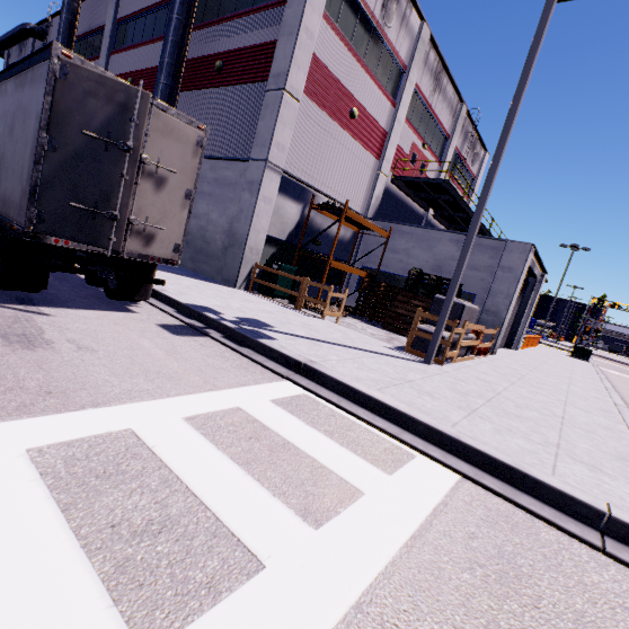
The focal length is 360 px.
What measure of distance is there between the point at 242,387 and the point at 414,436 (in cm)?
249

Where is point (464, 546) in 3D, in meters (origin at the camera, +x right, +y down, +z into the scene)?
(1.29, 1.99, 3.14)

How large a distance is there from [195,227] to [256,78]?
641cm

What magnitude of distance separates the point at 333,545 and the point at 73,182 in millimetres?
6124

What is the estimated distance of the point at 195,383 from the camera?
189 inches

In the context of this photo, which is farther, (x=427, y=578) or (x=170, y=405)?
(x=170, y=405)

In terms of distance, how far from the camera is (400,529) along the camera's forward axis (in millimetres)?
3106

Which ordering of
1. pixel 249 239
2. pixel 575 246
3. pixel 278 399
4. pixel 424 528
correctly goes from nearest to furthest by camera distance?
pixel 424 528, pixel 278 399, pixel 249 239, pixel 575 246

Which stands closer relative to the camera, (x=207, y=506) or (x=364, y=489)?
(x=207, y=506)

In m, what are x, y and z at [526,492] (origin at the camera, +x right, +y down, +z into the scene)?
(2.50, 2.10, 4.36)

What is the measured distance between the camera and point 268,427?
420 centimetres

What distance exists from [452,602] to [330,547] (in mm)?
880

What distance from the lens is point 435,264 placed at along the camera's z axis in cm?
1780

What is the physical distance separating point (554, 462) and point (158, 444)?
16.6 ft

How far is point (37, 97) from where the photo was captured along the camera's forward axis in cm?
537

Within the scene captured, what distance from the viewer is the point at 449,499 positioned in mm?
3810

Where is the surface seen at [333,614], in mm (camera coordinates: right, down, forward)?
(108, 1794, 2139)

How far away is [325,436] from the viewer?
439 cm

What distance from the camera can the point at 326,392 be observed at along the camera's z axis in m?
5.75

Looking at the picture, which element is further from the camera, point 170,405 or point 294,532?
point 170,405

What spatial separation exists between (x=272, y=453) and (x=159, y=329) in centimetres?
415

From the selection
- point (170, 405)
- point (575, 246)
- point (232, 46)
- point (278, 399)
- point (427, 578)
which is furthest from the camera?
point (575, 246)

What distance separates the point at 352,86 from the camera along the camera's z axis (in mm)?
16120
